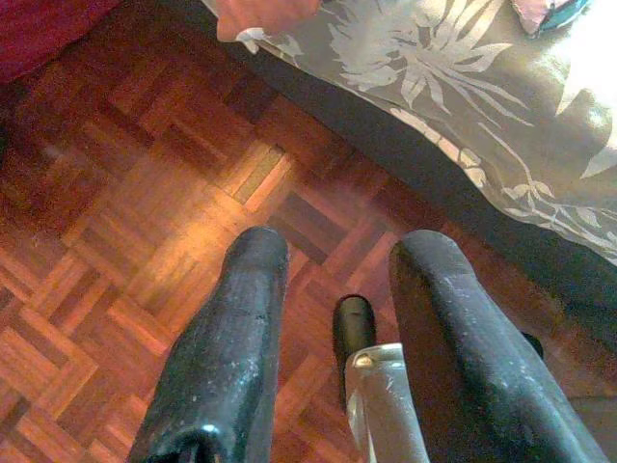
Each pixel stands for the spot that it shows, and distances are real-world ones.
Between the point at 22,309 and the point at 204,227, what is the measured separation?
0.353 m

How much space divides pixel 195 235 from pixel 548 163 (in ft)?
1.792

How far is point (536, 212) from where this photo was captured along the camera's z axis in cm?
34.4

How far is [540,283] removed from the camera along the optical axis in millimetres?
633

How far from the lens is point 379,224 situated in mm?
657

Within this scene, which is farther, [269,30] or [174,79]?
[174,79]

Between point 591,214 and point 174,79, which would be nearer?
point 591,214

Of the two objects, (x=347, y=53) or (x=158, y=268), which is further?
(x=158, y=268)

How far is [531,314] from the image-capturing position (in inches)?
25.09

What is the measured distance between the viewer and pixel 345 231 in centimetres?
65.8

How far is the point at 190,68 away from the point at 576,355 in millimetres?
827

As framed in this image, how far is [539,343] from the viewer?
2.079ft

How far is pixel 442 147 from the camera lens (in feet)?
1.240

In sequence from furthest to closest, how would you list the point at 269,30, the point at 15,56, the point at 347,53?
the point at 15,56 → the point at 347,53 → the point at 269,30

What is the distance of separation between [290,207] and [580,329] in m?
0.531

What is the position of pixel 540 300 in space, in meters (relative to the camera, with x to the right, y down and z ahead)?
(0.394, 0.117, 0.637)

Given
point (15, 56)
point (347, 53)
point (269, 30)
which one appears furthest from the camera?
point (15, 56)

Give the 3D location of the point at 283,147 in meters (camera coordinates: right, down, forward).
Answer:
(-0.039, -0.147, 0.675)

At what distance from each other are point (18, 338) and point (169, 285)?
27.9 centimetres

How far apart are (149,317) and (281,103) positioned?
0.439 metres

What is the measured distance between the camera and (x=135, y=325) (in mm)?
670

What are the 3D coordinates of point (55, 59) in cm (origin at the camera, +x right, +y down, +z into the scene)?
(-44.7, -30.7, 68.9)

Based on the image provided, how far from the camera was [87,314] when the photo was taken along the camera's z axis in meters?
0.675
